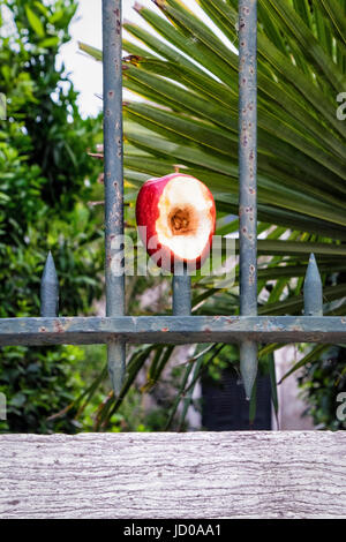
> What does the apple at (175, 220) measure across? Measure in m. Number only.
0.075
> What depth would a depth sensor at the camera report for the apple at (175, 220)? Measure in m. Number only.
0.909
